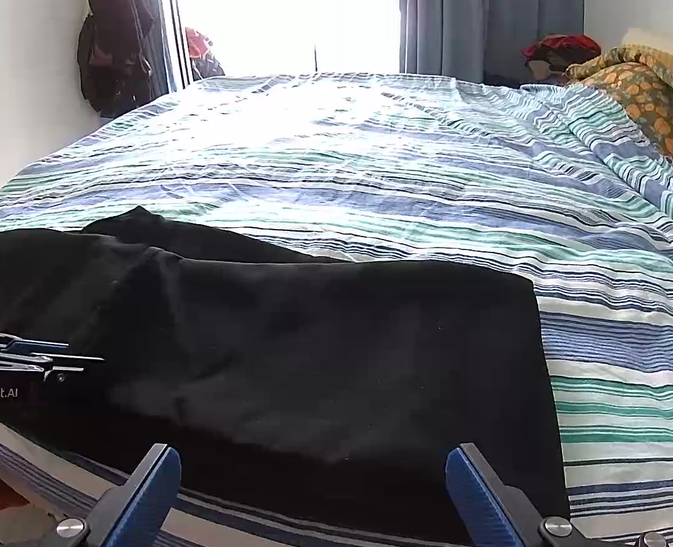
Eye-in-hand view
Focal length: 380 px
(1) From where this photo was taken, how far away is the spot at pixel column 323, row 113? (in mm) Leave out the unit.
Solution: 870
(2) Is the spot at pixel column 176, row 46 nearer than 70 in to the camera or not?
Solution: no
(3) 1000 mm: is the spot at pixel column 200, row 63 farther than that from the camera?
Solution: yes
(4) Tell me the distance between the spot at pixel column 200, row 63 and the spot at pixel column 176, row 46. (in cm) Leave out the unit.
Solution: 36.7
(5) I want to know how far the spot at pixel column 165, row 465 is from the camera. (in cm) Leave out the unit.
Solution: 8.8
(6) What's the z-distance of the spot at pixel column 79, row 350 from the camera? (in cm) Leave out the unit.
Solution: 20.2
